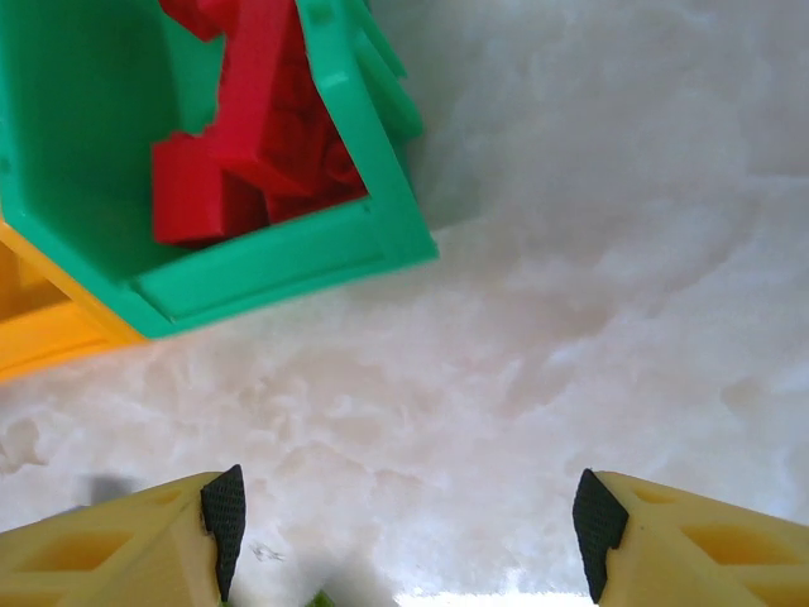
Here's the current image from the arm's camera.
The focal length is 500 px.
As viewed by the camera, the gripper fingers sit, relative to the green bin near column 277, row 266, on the right.
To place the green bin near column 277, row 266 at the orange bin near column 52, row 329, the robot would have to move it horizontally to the left in the image.
